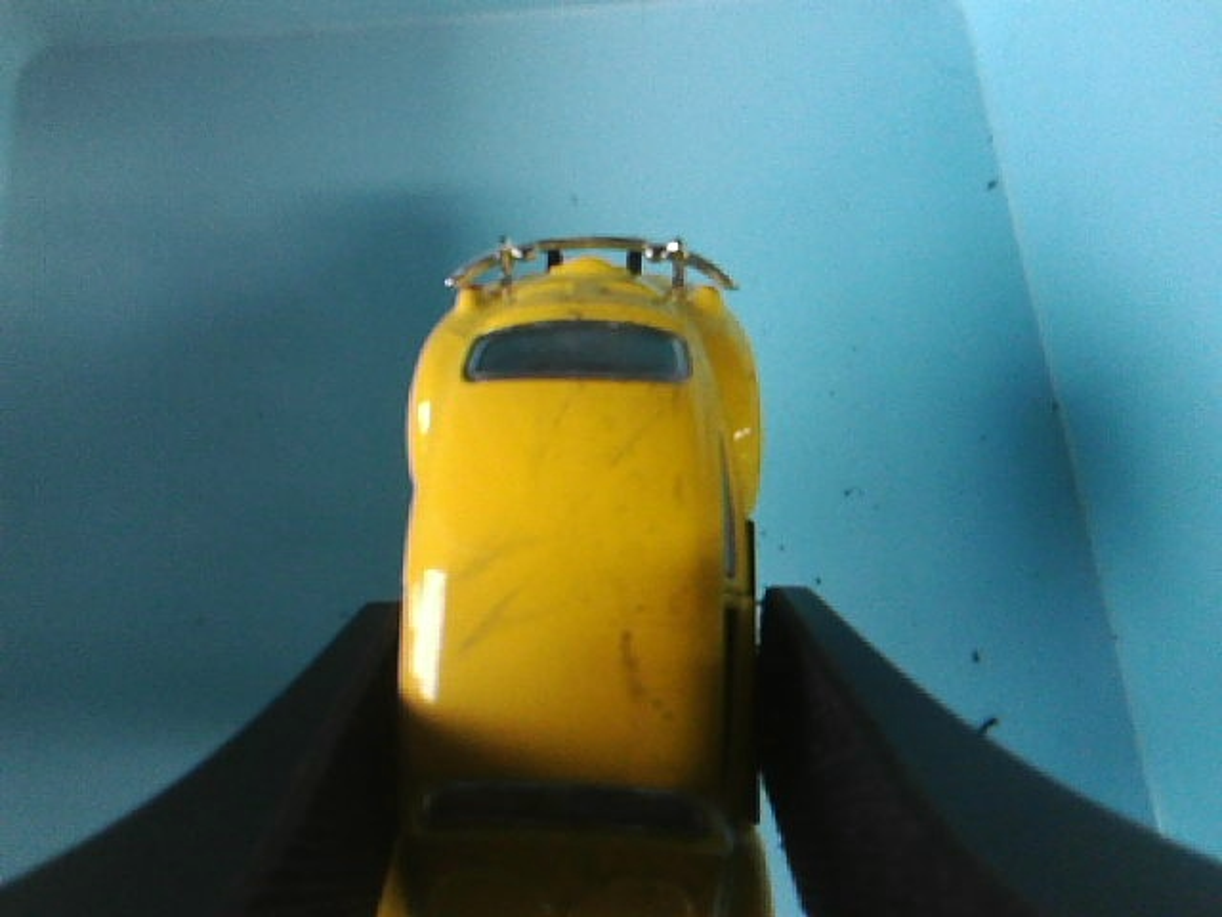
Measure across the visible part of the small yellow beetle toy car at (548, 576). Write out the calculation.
Real span: about 3.7 cm
Edge pixels: (403, 576), (753, 576)
Span in pixels = 753 - 403 = 350 px
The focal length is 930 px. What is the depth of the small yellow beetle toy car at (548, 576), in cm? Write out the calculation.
Distance from the camera = focal length * real span / span in pixels = 930 * 3.7 / 350 = 9.8 cm
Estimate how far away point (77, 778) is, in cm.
18.8
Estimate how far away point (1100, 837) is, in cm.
6.8
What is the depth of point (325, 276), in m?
0.21
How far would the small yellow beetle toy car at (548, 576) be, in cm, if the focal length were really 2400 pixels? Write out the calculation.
Distance from the camera = focal length * real span / span in pixels = 2400 * 3.7 / 350 = 25.4 cm
